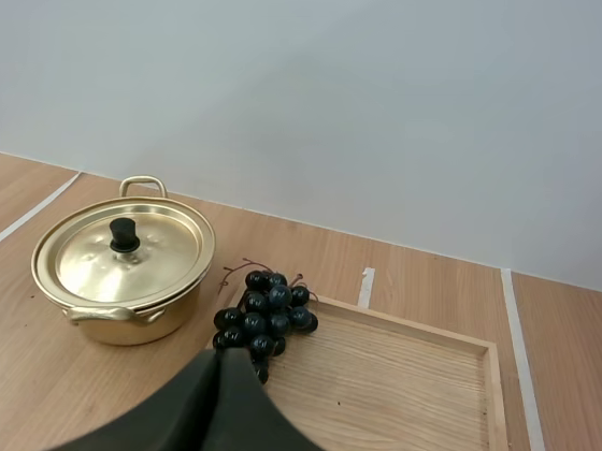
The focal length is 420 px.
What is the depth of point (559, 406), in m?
0.381
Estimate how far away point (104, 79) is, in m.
0.526
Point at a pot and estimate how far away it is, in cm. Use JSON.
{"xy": [123, 264], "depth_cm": 38.3}
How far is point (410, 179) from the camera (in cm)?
48.7
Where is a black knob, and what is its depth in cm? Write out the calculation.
Pixel: (125, 241)
Edge pixels: (124, 218), (124, 251)
Apparent size = 251 − 218 = 33 px
Real size ≈ 3.2 cm
Depth = focal length × real size / apparent size = 420 × 3.2 / 33 = 40.7 cm
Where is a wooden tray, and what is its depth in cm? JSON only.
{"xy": [398, 395], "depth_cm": 37.1}
